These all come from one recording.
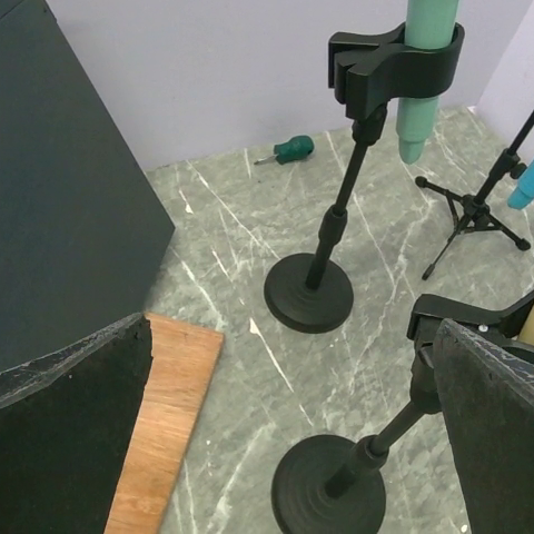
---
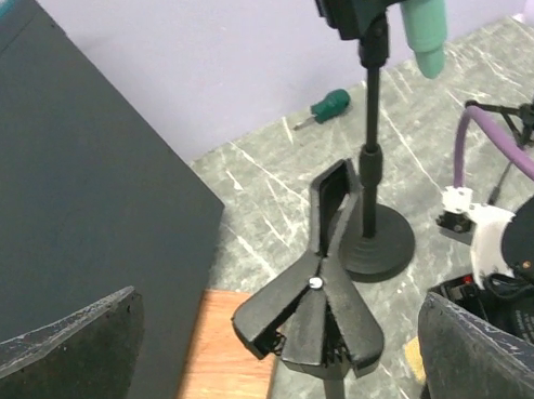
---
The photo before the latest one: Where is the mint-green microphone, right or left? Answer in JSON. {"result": "right"}
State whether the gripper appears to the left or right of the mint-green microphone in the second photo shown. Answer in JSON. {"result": "left"}
